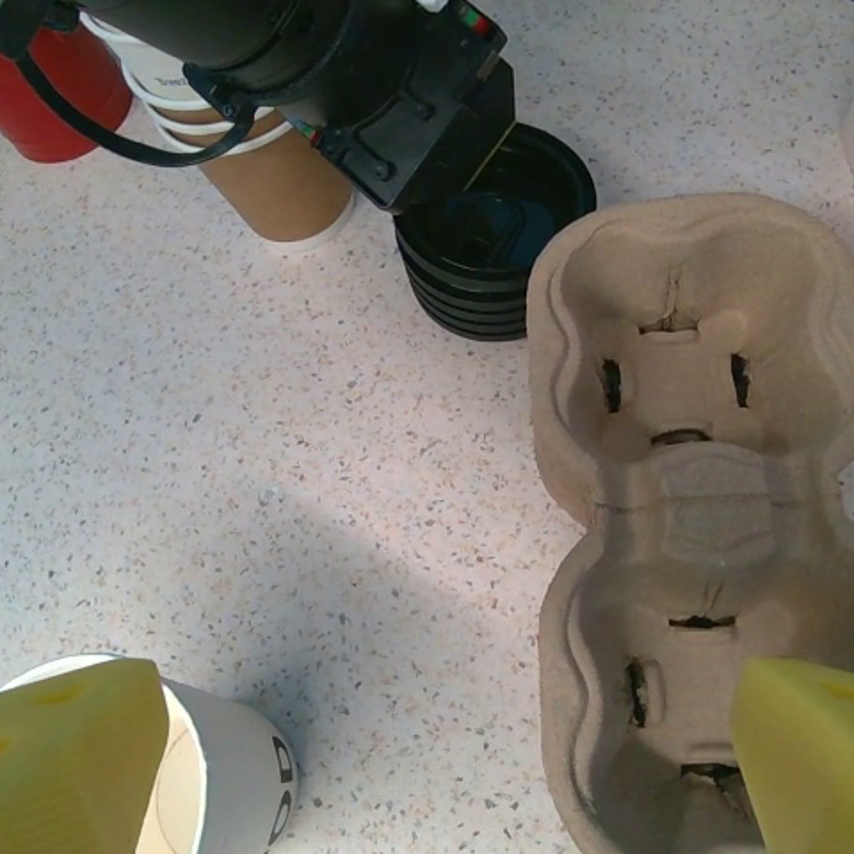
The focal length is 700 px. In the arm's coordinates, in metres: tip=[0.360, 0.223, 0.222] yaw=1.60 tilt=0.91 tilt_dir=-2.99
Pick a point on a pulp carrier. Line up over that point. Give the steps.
Pulp carrier: pixel (701, 356)
Spot straight below the gripper: (526, 737)
Offset right in the image ≈ 0.076 m
Offset up in the image ≈ 0.127 m
Image right, in the arm's axes = (cos(yaw), sin(yaw)) = (cos(1.60), sin(1.60)) = (-0.029, 1.000)
Image up, in the arm's axes = (-sin(yaw), cos(yaw)) = (-1.000, -0.029)
Move = offset right × image right + offset up × image up = 0.076 × (-0.029, 1.000) + 0.127 × (-1.000, -0.029) = (-0.129, 0.072) m
New position = tip + move = (0.360, 0.223) + (-0.129, 0.072) = (0.231, 0.295) m
Distance to move = √((-0.129)² + 0.072²) = 0.148 m
Lined up already (within 0.02 m)? 0.148 ≥ 0.02, so no
